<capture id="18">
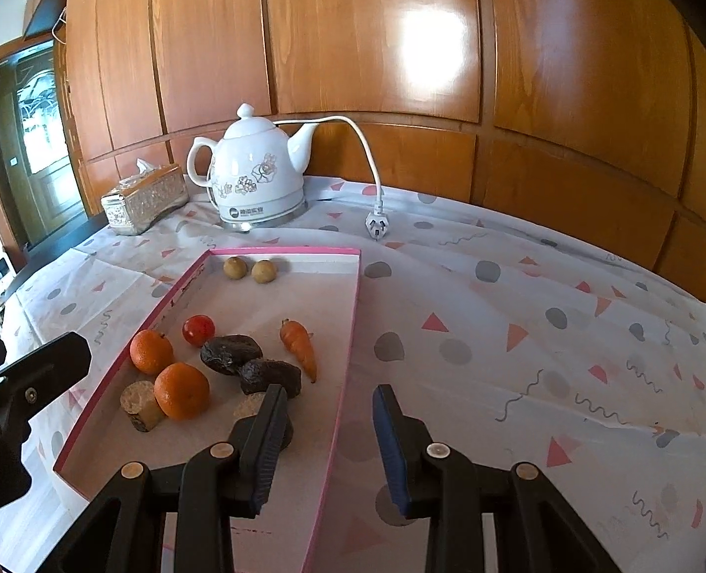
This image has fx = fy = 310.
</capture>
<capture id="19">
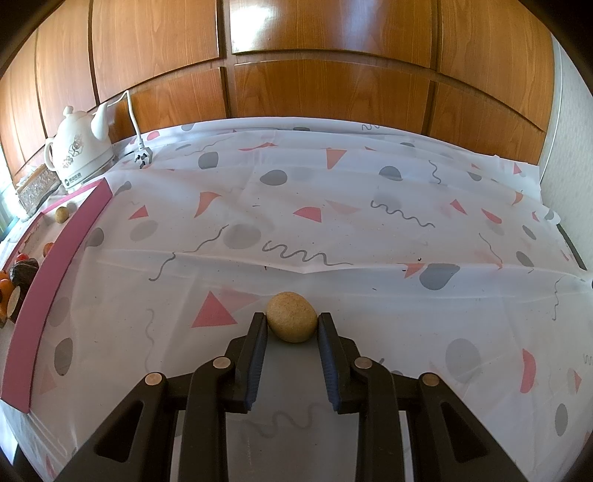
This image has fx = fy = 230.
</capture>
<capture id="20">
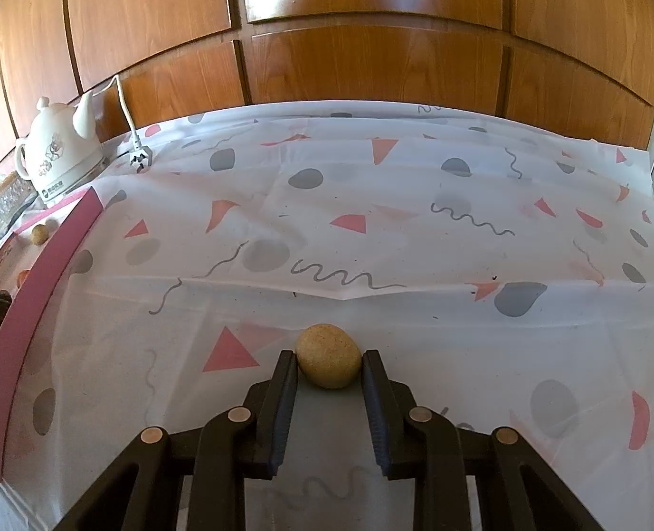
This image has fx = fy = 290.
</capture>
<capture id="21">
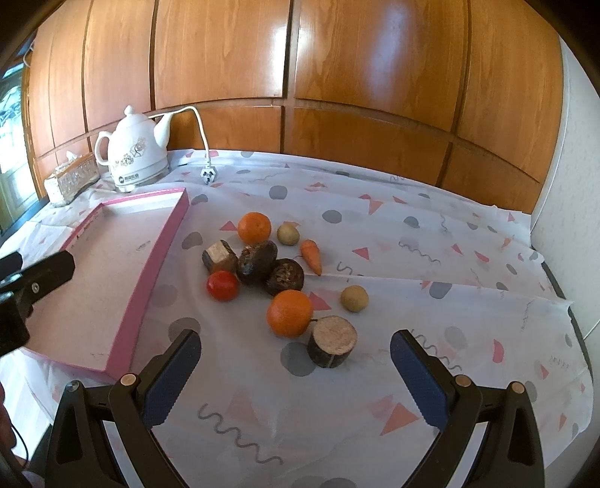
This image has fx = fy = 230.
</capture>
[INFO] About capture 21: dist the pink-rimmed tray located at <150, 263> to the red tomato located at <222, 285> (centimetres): 8.4
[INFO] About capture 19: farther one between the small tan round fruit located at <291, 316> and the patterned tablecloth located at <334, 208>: patterned tablecloth
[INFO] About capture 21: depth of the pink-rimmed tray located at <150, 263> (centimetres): 20.2
